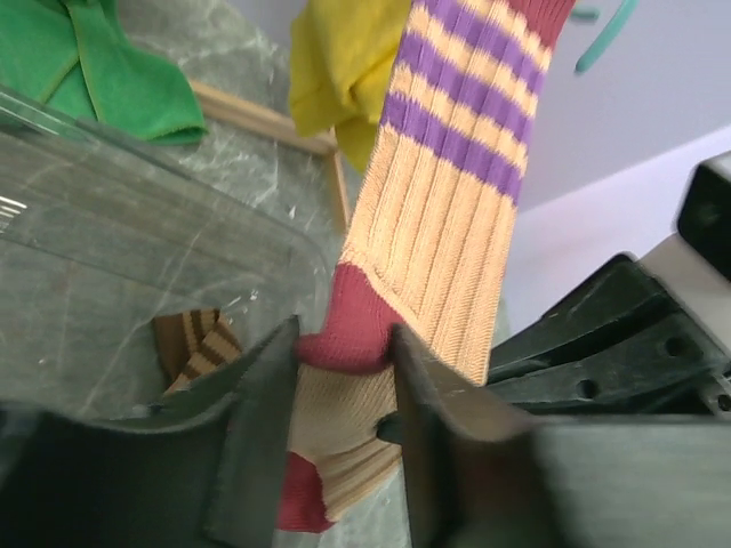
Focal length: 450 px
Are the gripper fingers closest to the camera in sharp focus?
No, they're blurry
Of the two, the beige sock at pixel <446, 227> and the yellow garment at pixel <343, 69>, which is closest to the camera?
the beige sock
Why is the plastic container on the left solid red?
It isn't red; it's clear
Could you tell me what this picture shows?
Black gripper fingers hold a striped knit sock beside a clear plastic container, with colourful cloths and a grey marbled surface behind.
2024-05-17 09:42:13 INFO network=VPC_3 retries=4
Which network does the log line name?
VPC_3
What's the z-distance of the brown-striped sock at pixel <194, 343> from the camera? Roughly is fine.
0.42m
